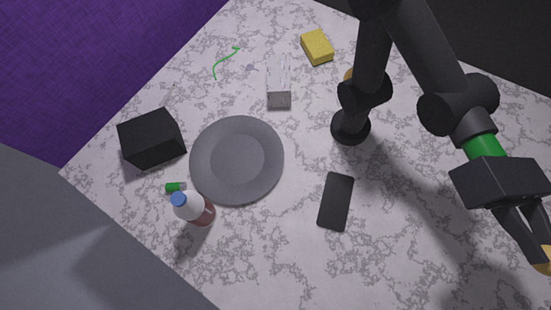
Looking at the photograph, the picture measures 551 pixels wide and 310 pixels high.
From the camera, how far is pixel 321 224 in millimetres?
672

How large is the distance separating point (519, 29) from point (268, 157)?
0.713 m

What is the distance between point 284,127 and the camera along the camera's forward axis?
0.790 m

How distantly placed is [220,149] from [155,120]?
0.605ft

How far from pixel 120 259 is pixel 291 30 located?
1.343m

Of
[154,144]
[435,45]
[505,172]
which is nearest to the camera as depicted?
[505,172]

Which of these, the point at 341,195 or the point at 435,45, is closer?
the point at 435,45

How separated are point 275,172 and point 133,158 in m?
0.364

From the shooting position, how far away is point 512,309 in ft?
1.931

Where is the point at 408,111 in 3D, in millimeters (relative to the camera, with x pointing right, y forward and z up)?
(383, 788, 127)

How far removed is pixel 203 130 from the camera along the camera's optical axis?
0.785 m

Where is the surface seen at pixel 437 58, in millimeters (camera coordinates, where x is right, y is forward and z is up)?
(249, 419, 149)

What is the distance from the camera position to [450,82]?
1.410 ft

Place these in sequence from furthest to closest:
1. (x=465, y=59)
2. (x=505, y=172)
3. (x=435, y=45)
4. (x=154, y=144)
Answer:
(x=465, y=59) > (x=154, y=144) > (x=435, y=45) > (x=505, y=172)

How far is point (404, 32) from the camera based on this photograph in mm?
415

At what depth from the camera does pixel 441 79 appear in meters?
0.431

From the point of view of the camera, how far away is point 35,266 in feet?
4.544

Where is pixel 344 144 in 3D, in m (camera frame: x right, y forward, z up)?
(0.190, 0.748, 0.030)

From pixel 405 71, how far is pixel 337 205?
0.479 m

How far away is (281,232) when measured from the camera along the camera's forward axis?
679 millimetres

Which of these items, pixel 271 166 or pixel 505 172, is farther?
pixel 271 166

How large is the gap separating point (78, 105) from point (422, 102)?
3.099 feet

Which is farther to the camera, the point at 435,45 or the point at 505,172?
the point at 435,45
